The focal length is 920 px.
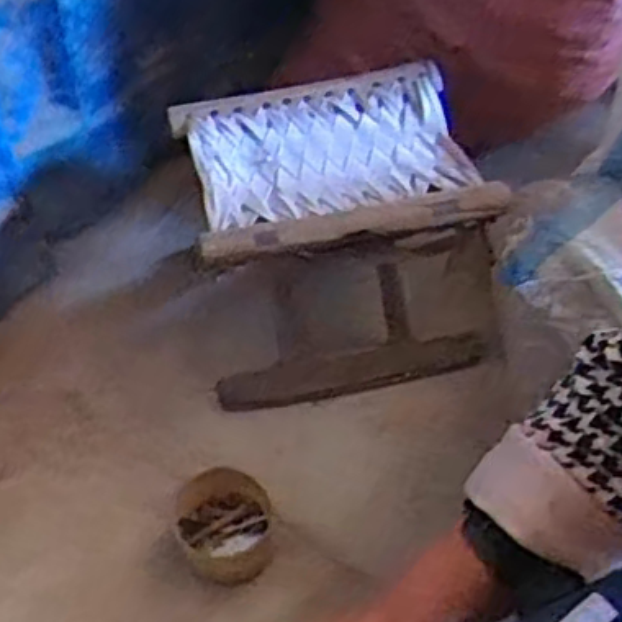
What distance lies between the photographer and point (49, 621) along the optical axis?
2.635ft

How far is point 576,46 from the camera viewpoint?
2.950 ft

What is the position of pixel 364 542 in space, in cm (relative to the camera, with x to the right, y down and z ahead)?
(4.8, 21.2, 84.5)

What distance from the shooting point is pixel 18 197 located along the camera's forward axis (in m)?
0.929

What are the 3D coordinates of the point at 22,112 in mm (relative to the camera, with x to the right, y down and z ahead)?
(-281, -194, 879)

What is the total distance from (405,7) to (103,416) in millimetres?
586

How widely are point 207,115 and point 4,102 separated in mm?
193

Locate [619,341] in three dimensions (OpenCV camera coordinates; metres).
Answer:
(0.144, 0.014, 0.444)

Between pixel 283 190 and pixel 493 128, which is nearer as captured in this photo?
pixel 283 190

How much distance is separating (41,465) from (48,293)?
214 millimetres

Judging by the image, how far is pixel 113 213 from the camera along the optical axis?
40.09 inches

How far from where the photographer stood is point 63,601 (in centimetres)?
81.8

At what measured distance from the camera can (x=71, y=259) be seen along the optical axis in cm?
101.1

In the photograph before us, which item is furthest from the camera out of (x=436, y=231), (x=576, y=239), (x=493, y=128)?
(x=493, y=128)

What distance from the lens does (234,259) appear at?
76.4cm

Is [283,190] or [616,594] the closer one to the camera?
[616,594]

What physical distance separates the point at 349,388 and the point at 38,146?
1.303 ft

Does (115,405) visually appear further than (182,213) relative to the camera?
No

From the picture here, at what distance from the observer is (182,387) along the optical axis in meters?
0.929

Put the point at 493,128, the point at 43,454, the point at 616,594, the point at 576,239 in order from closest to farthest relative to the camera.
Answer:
the point at 616,594 < the point at 576,239 < the point at 43,454 < the point at 493,128

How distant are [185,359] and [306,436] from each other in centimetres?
14.7

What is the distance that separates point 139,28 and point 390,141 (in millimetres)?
316

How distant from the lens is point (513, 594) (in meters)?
0.446
